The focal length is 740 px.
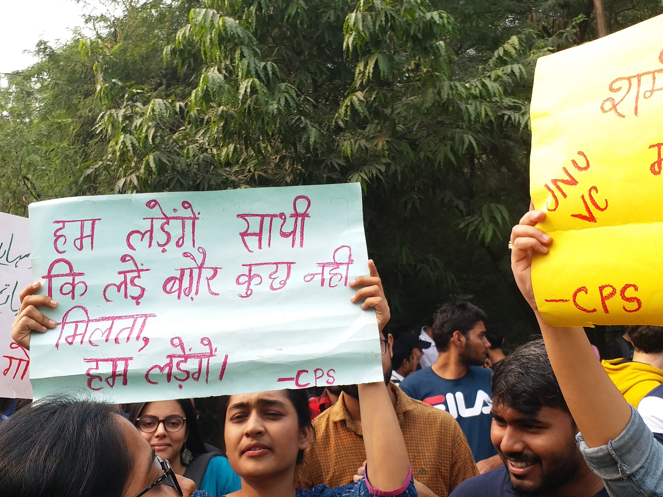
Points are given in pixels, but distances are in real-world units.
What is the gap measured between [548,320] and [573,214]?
0.22 metres

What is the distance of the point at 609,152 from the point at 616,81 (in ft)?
0.48

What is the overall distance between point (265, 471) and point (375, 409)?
43cm

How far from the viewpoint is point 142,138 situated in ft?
19.9

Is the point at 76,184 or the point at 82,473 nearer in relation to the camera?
the point at 82,473

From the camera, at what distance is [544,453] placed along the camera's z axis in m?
2.08

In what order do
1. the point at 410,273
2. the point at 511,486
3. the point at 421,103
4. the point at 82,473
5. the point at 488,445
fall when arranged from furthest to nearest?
the point at 410,273, the point at 421,103, the point at 488,445, the point at 511,486, the point at 82,473

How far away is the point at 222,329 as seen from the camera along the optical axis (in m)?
2.33

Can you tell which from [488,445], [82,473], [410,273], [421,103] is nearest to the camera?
[82,473]

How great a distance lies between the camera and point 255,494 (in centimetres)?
234

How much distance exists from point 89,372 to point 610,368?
265cm

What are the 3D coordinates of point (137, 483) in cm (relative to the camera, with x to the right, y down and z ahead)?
(-39, 47, 147)

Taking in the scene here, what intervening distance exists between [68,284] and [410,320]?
6716mm

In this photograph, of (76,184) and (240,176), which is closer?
(240,176)

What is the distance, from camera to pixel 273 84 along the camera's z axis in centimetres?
638

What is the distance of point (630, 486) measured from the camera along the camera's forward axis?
145 centimetres

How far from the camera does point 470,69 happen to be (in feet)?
27.4

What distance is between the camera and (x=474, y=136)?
6811 mm

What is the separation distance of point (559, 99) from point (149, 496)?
1.16 m

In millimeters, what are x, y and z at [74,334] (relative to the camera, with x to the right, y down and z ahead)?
(-817, 273, 2315)

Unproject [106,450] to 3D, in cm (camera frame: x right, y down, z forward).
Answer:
(-44, 39, 142)

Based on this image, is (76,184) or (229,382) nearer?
(229,382)

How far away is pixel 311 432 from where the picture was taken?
267 centimetres
